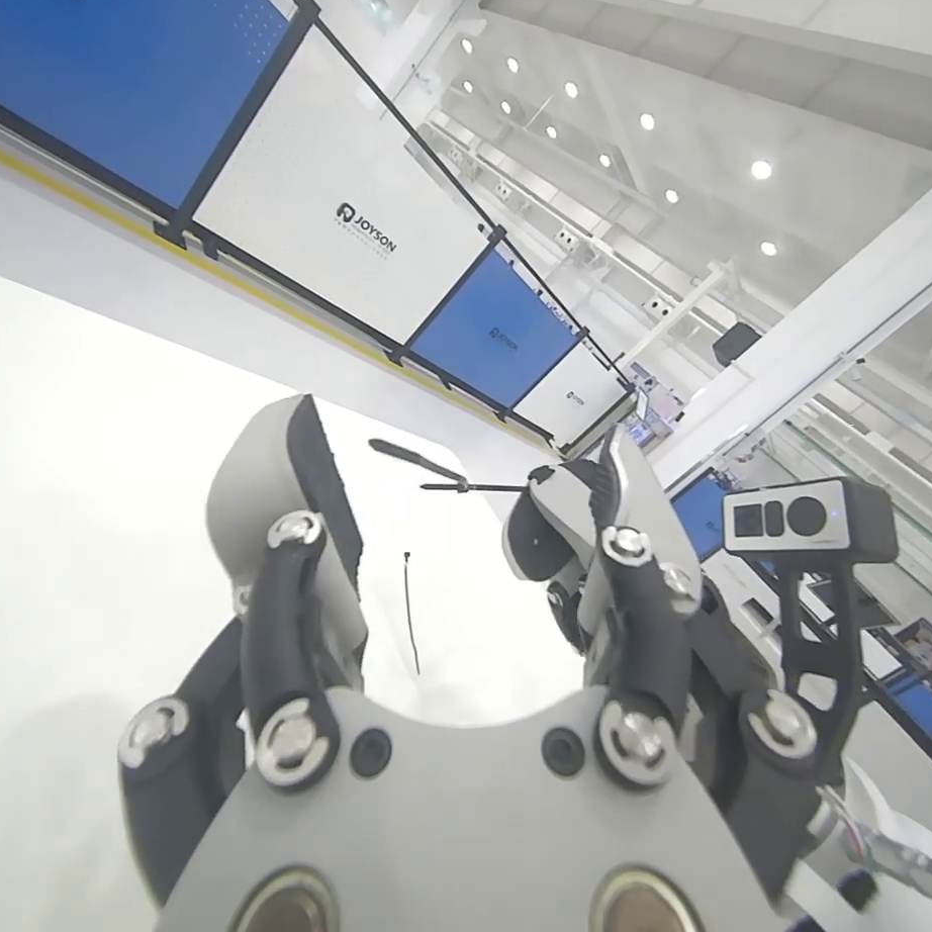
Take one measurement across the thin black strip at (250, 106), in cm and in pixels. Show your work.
Actual size ≈ 101.9 cm
Edge pixels: (178, 229), (314, 0)
Size in pixels = sqrt((314 - 178)^2 + (229 - 0)^2) = 266 px
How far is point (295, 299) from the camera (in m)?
2.377
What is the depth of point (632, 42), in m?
4.065
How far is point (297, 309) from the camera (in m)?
2.353
